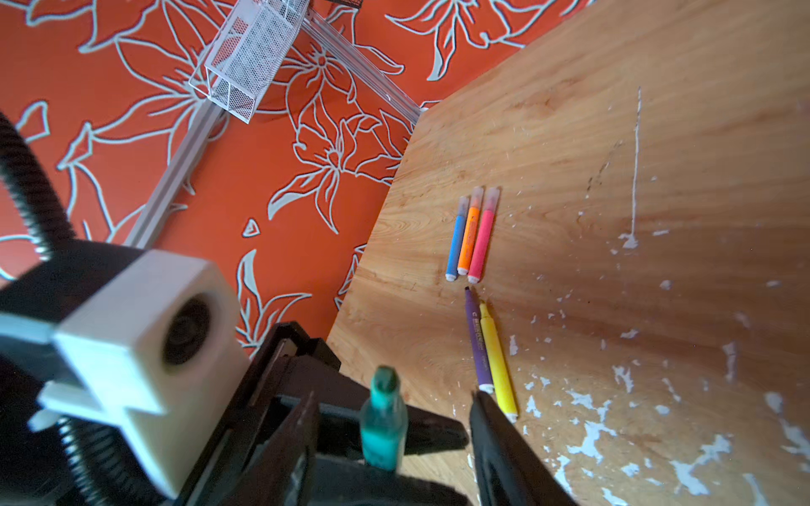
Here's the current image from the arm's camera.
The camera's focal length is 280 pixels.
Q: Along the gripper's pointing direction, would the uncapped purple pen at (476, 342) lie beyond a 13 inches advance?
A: No.
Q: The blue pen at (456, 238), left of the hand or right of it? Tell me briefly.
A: Hmm, right.
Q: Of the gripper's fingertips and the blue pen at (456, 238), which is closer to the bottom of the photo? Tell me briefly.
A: The gripper's fingertips are nearer the bottom of the photo than the blue pen at (456, 238).
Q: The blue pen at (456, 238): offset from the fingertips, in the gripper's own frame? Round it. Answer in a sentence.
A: You'd move 4 inches right, 4 inches down and 13 inches forward.
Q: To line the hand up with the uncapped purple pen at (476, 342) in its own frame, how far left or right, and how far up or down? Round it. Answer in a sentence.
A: Move 4 inches right and 6 inches down.
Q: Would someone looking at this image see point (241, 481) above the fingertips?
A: No.
